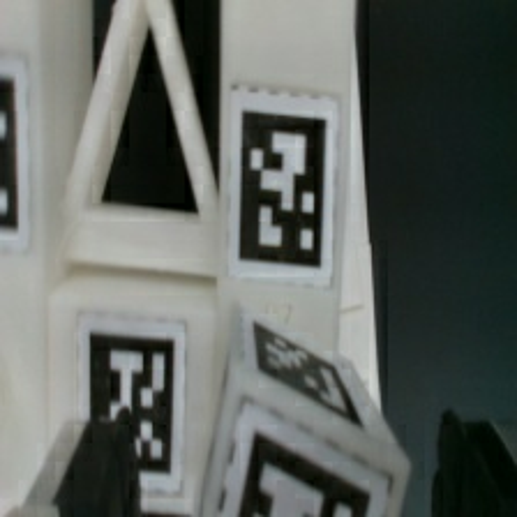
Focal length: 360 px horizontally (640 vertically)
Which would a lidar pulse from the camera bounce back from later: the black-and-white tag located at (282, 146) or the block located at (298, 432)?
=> The black-and-white tag
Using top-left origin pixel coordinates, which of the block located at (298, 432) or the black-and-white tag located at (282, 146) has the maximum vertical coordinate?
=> The block
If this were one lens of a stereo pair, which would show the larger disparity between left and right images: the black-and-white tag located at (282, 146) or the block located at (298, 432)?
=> The block
